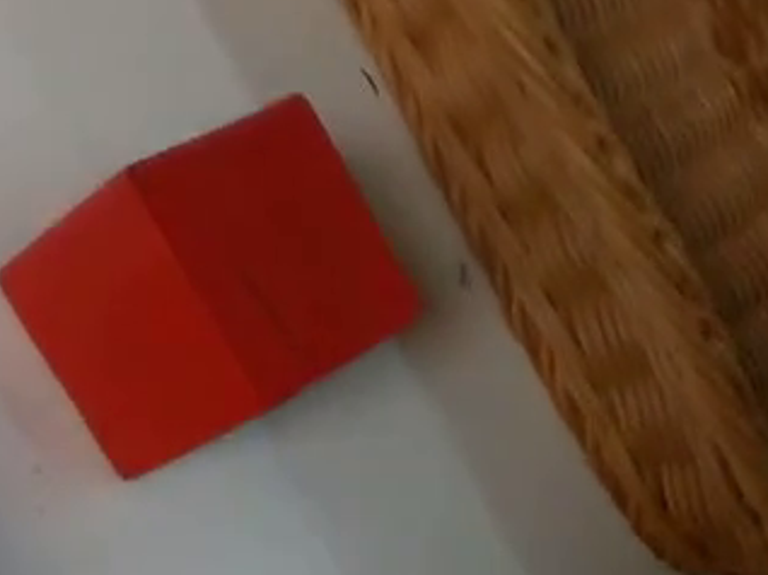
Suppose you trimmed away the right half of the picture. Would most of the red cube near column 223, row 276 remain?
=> Yes.
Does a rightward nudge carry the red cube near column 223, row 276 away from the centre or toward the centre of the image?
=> Toward the centre.
